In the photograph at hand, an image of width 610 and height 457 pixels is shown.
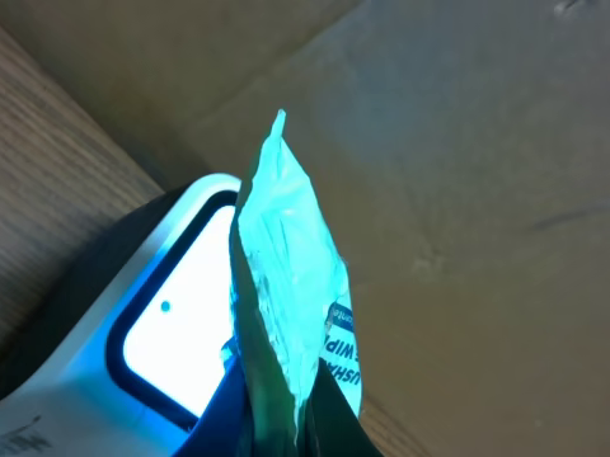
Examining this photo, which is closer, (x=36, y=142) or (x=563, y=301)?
(x=36, y=142)

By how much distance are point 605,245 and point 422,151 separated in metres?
0.11

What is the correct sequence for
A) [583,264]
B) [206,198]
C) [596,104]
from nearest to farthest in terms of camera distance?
[206,198], [596,104], [583,264]

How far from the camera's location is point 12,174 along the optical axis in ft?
0.61

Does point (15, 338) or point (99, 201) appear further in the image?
point (99, 201)

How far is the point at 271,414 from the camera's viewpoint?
0.07 metres

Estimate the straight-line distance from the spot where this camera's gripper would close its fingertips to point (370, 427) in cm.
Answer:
27.4

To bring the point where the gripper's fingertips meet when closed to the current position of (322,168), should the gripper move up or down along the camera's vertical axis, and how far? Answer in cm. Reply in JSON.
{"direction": "up", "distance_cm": 6.8}

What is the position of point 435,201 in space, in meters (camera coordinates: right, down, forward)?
(0.070, -0.015, 0.227)

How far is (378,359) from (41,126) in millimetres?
278

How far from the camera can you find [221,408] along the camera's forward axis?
0.07 meters

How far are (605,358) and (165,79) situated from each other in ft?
1.04

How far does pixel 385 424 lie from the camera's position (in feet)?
1.15

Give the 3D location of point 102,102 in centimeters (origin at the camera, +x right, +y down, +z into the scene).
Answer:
(-11.7, -7.3, 23.2)

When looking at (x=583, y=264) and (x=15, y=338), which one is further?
(x=583, y=264)

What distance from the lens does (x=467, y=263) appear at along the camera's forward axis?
9.77 inches

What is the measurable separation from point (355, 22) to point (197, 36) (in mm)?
78

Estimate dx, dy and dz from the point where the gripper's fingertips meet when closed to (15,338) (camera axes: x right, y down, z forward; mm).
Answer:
(-117, 12, 72)

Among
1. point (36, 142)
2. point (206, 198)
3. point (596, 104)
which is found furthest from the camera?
point (36, 142)

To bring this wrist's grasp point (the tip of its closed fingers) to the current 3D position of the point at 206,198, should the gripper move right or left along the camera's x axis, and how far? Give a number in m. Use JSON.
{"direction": "left", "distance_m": 0.031}

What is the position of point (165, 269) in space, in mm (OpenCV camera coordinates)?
(-46, 14, 133)

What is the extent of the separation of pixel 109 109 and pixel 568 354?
32.6cm

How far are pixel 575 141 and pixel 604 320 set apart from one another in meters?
0.12

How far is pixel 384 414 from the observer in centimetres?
35.4

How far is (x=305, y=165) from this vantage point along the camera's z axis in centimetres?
23.3

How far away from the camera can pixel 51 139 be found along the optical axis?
20.7cm

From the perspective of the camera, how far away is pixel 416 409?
361 mm
